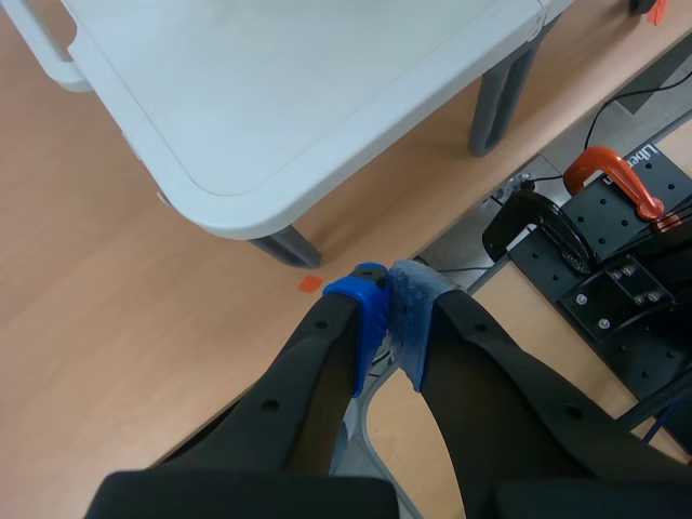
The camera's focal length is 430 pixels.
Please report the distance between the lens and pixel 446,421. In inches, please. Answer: I'd say 3.9 in.
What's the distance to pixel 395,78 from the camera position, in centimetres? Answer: Its depth is about 27.7 cm.
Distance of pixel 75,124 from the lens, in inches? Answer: 23.2 in from the camera.
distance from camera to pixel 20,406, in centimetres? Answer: 52.2 cm.
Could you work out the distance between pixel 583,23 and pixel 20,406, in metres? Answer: ~0.825 m
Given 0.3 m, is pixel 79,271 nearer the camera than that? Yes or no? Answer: No.
